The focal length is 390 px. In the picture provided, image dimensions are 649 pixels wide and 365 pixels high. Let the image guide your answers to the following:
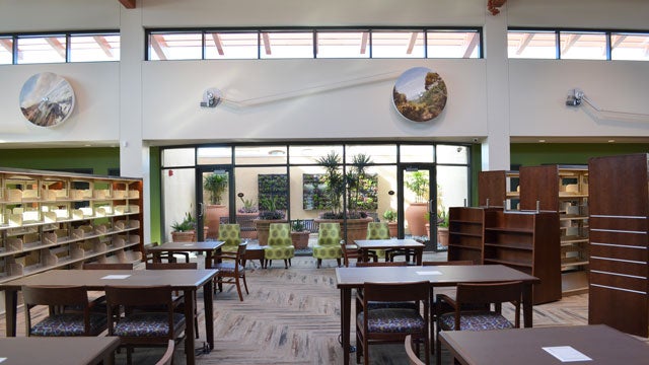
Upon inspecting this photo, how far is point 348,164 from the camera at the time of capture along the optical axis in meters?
9.20

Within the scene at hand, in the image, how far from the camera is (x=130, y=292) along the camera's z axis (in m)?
2.86

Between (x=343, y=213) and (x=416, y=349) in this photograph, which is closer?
(x=416, y=349)

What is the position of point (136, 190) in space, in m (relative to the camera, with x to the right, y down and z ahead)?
(-4.08, 0.17, 8.36)

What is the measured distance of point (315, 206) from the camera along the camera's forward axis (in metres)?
9.27

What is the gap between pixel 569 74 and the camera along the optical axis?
28.2 feet

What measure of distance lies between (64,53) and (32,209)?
479 centimetres

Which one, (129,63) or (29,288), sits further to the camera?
(129,63)

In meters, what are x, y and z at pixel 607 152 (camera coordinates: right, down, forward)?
(7.70, -0.81, 10.46)

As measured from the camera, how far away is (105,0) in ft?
28.3

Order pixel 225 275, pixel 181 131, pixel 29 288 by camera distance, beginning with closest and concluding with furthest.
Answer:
pixel 29 288
pixel 225 275
pixel 181 131

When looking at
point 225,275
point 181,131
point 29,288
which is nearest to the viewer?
point 29,288

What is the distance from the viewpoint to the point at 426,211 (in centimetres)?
946

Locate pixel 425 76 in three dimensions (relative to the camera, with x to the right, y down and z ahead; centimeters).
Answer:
(221, -232, 844)

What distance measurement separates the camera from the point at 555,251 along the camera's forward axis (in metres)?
5.39

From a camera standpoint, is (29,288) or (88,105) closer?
(29,288)

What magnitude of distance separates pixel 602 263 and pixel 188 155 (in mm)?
8448

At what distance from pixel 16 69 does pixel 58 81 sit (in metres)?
1.04

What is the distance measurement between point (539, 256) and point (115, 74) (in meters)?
8.92

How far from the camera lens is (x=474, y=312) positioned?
328cm

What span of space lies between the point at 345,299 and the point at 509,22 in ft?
26.8

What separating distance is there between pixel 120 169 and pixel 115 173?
111cm

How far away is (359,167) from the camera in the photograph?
9.21m
